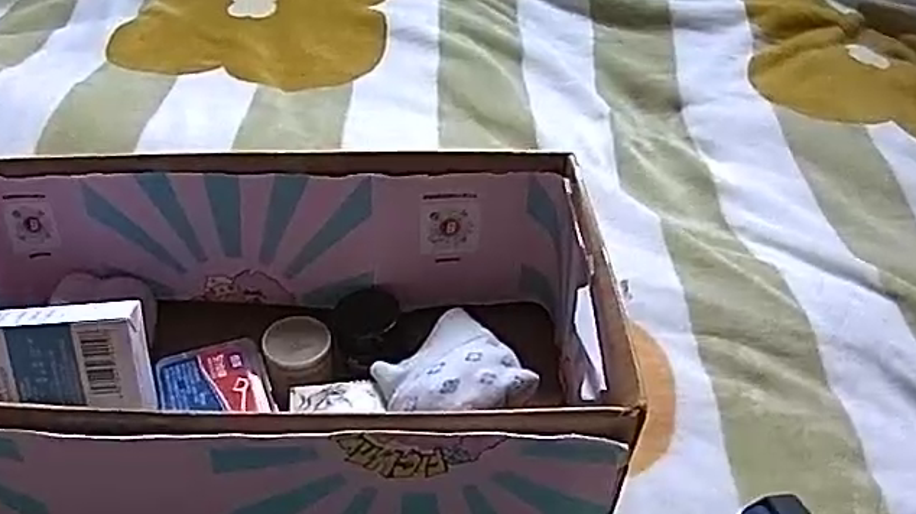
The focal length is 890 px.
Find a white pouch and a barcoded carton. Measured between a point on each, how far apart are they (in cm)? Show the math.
White pouch: at (452, 374), depth ≈ 39.3 cm
Barcoded carton: at (61, 354), depth ≈ 38.5 cm
Offset across the image ≈ 17.7 cm
Depth offset = 39.3 - 38.5 = 0.8 cm
Straight-line distance = √(offset across the image² + depth offset²) = √(17.7² + 0.8²) = 17.7 cm
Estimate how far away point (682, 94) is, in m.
0.69
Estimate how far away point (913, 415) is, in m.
0.40
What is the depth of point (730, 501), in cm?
37.0
